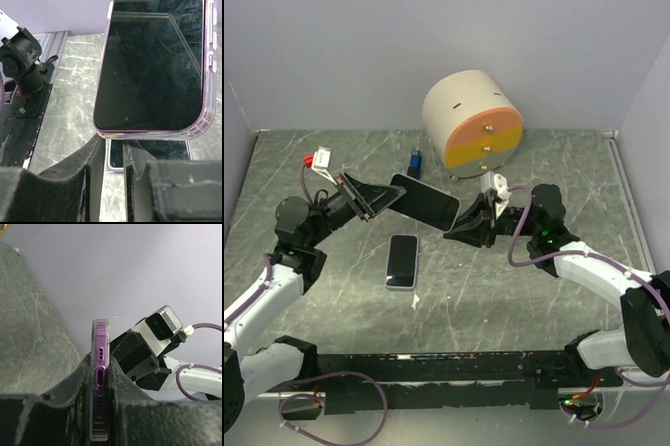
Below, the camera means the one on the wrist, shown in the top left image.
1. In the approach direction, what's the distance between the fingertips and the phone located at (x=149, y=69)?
11 mm
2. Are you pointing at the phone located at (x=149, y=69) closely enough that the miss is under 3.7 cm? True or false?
false
